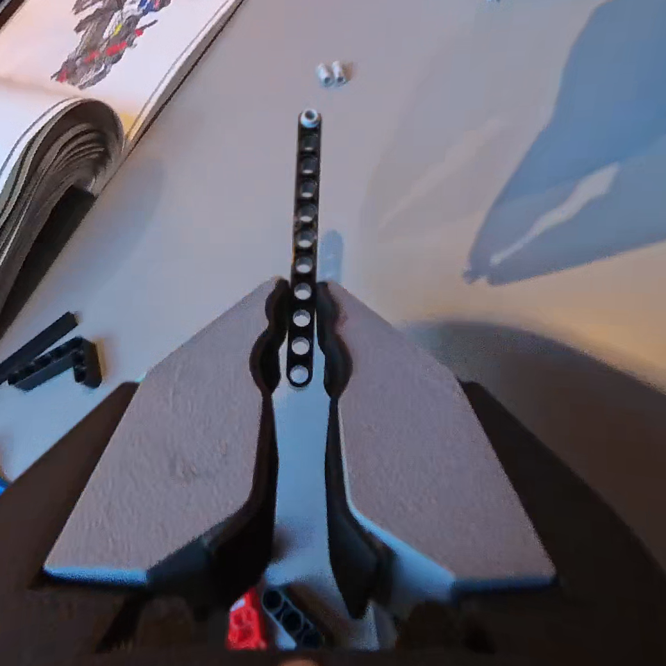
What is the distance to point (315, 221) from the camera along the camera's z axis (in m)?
0.147

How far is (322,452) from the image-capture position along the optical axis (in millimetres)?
170

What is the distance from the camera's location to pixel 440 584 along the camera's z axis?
0.064 m

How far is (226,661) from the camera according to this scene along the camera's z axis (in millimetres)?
51

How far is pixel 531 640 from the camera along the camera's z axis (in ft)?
0.193

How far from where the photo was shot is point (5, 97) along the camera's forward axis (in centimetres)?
23.8

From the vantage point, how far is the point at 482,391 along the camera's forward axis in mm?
95

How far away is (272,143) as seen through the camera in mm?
235
